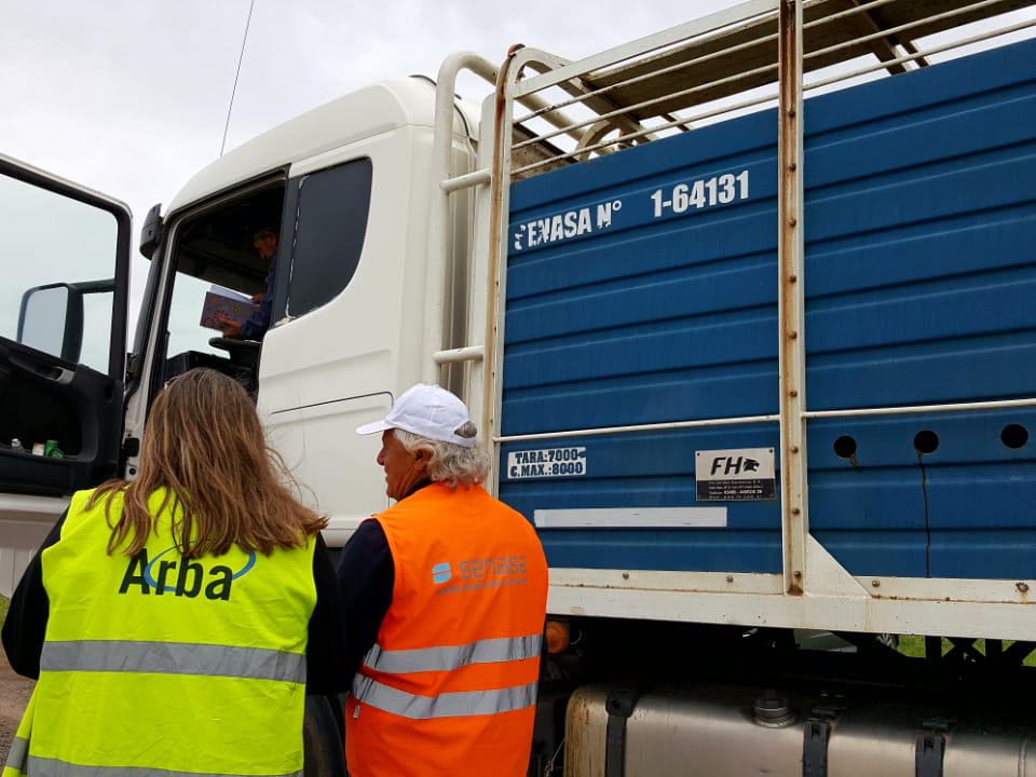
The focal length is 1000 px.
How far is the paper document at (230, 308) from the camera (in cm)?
416.4
